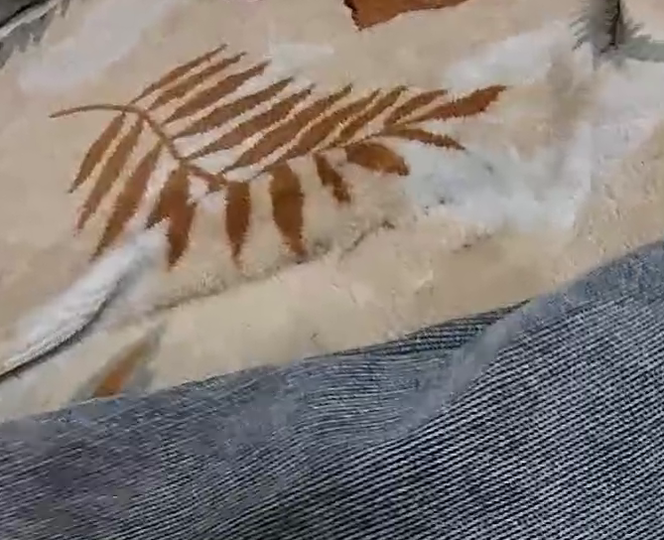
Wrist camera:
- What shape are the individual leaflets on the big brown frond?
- They are long and narrow, mostly tapering to points.
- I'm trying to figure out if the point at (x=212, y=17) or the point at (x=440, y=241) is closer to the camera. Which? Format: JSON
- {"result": "point at (x=440, y=241)"}
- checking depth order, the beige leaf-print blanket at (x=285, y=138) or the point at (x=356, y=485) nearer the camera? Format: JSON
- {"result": "point at (x=356, y=485)"}
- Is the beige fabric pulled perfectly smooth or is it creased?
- It is creased, with visible folds and wrinkles.
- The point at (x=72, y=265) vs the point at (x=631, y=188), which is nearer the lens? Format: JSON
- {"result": "point at (x=631, y=188)"}
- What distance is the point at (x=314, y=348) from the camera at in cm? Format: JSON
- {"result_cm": 15.6}
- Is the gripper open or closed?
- Can't tell; no gripper is clearly visible.
